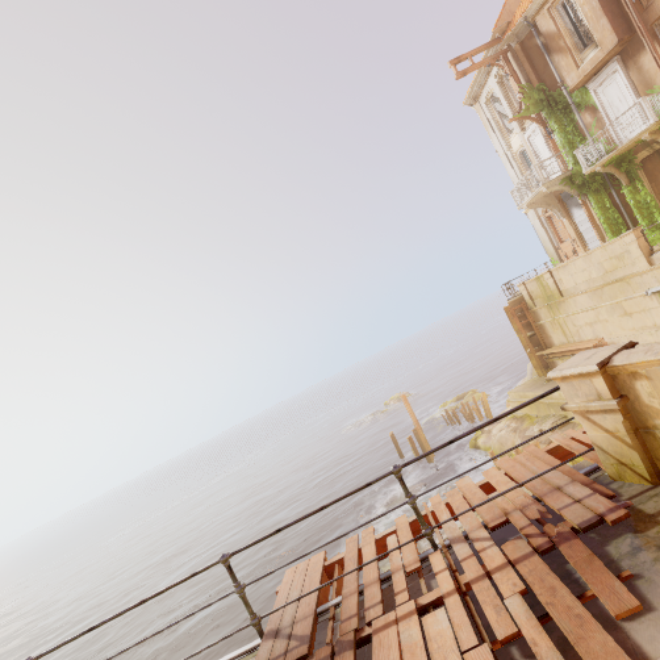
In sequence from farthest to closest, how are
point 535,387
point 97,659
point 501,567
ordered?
1. point 97,659
2. point 535,387
3. point 501,567

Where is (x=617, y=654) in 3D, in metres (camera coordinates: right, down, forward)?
(1.59, 1.79, 2.10)

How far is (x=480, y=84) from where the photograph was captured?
26435 millimetres

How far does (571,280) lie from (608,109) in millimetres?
8150

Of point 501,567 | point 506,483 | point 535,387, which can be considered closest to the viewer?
point 501,567

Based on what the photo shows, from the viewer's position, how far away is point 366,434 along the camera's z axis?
190 ft

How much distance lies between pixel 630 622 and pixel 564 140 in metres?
24.7

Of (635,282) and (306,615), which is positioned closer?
(306,615)

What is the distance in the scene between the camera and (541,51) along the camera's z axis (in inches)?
837

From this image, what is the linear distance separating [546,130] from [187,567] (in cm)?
4414

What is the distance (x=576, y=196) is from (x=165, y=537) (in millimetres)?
64117

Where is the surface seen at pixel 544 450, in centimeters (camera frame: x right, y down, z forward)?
(273, 153, 503)

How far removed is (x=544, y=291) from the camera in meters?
21.1

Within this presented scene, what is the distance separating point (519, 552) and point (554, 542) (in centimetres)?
29

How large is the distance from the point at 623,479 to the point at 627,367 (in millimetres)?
1196

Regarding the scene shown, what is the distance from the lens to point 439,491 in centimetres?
2387

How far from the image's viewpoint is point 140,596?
3772 centimetres

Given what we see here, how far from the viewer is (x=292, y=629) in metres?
4.05

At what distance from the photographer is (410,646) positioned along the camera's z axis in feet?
9.68

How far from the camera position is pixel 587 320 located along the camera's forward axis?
18940mm

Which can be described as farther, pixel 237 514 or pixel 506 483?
pixel 237 514

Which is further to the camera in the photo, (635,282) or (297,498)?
(297,498)

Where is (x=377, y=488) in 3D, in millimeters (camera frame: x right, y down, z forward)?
(3948, 12747, 32707)
